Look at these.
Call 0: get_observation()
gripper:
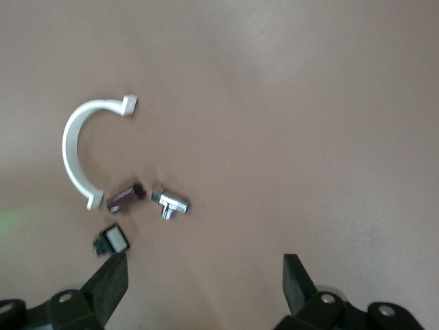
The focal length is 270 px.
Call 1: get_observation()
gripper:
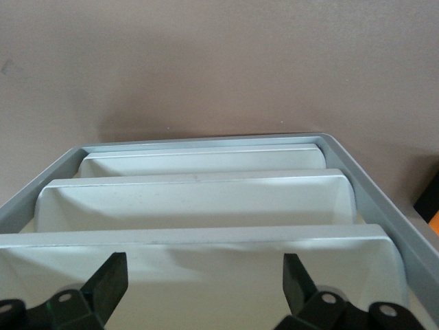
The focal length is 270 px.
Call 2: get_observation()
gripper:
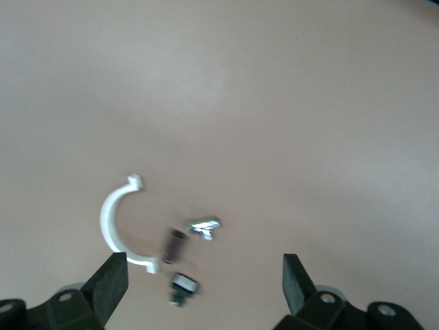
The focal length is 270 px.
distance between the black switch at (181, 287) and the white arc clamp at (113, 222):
19cm
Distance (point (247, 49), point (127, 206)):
38cm
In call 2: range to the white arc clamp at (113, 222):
55cm
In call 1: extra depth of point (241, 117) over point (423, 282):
15cm
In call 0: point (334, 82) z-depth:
33cm
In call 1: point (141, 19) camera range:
25cm
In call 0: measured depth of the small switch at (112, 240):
44cm
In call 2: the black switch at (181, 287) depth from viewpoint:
51cm
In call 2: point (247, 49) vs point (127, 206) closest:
point (247, 49)
